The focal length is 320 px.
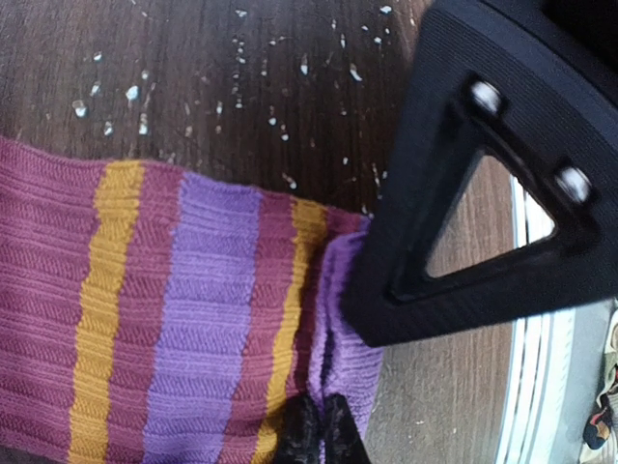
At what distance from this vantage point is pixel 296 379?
87mm

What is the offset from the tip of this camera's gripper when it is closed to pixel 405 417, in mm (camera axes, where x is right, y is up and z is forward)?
(35, -20, 26)

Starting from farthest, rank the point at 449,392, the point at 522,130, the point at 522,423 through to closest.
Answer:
the point at 522,423 > the point at 449,392 > the point at 522,130

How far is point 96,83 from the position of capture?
66mm

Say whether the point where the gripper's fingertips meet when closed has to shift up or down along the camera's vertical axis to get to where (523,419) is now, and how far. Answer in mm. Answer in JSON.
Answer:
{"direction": "down", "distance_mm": 79}

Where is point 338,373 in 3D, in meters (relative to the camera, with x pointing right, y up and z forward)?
(0.006, -0.038, 0.088)

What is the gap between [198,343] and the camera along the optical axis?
0.241 feet

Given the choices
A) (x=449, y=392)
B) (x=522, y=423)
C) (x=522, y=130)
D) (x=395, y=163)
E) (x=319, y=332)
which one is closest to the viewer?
(x=522, y=130)

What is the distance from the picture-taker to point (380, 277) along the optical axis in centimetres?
7.7

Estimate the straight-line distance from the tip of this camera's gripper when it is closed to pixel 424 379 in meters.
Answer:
0.06

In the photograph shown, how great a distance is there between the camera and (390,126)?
0.380 ft

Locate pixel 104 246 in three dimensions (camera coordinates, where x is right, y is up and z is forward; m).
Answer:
(-0.049, -0.001, 0.063)

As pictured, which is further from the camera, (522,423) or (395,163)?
(522,423)

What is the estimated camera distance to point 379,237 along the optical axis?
7.4 cm

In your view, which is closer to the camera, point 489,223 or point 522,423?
point 489,223

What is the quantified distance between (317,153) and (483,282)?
0.208 ft

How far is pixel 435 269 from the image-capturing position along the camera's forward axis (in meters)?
0.13

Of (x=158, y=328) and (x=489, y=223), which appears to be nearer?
(x=158, y=328)

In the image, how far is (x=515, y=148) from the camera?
5.0 cm

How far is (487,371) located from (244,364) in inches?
5.45

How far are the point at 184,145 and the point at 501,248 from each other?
15.7 cm

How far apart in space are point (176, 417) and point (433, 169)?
8.5 centimetres

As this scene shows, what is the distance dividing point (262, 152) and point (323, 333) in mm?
54

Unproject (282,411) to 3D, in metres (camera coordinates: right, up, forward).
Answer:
(-0.010, -0.049, 0.085)

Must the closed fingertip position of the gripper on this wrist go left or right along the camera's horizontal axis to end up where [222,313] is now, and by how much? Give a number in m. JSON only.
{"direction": "left", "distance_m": 0.025}

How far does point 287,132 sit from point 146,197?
47 millimetres

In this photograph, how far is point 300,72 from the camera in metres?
0.10
